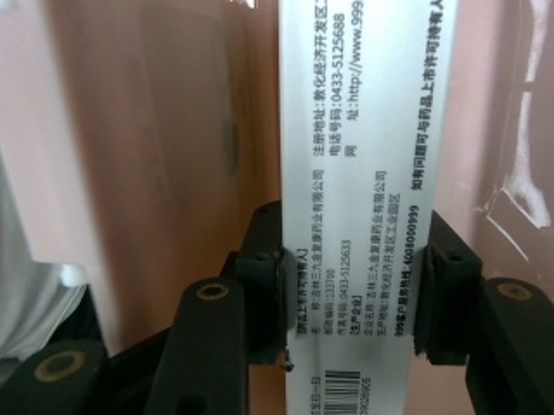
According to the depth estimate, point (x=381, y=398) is 9.2 centimetres from the camera.
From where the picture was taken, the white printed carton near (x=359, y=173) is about 7.1 centimetres away.
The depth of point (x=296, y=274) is 8.0 centimetres.
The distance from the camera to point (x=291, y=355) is 8.9 centimetres.
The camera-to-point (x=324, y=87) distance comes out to 6.7 centimetres.
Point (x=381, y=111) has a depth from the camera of 6.7 centimetres.
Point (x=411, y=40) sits 6.2 centimetres from the camera.
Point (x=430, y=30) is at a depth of 6.2 centimetres.
